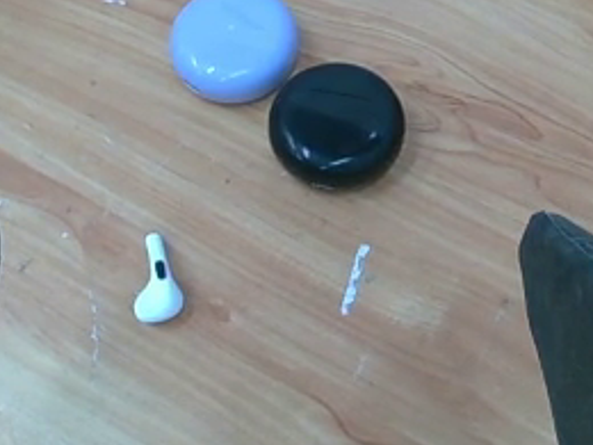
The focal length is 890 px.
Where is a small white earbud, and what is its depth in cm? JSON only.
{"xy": [160, 302], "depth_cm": 29.2}
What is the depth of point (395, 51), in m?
0.352
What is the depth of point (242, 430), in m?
0.281
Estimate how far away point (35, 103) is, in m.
0.347
